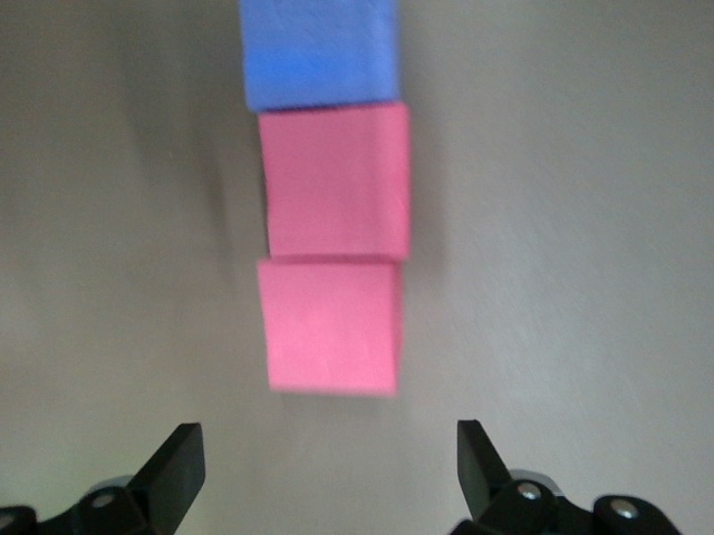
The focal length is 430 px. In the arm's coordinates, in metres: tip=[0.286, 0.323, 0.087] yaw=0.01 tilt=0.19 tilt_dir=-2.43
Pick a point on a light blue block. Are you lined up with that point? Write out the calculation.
Light blue block: pixel (314, 52)
Where the gripper would land: (342, 393)
Error right in the image ≈ -0.007 m
Error up in the image ≈ 0.135 m
Image right, in the arm's axes = (cos(yaw), sin(yaw)) = (cos(0.01), sin(0.01)) = (1.000, 0.010)
Image up, in the arm's axes = (-sin(yaw), cos(yaw)) = (-0.010, 1.000)
Move = error right · image right + error up · image up = -0.007 · (1.000, 0.010) + 0.135 · (-0.010, 1.000) = (-0.008, 0.135) m
New position = tip + move = (0.286, 0.323) + (-0.008, 0.135) = (0.278, 0.458) m
Length of the move = √((-0.008)² + 0.135²) = 0.135 m
Lined up (within 0.02 m)? 0.135 ≥ 0.02, so no
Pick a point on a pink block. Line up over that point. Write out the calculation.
Pink block: pixel (336, 162)
Where the gripper would land: (342, 393)
Error right in the image ≈ -0.001 m
Error up in the image ≈ 0.097 m
Image right, in the arm's axes = (cos(yaw), sin(yaw)) = (cos(0.01), sin(0.01)) = (1.000, 0.010)
Image up, in the arm's axes = (-sin(yaw), cos(yaw)) = (-0.010, 1.000)
Move = error right · image right + error up · image up = -0.001 · (1.000, 0.010) + 0.097 · (-0.010, 1.000) = (-0.002, 0.097) m
New position = tip + move = (0.286, 0.323) + (-0.002, 0.097) = (0.284, 0.420) m
Length of the move = √((-0.002)² + 0.097²) = 0.097 m
Already lined up (within 0.02 m)? 0.097 ≥ 0.02, so no
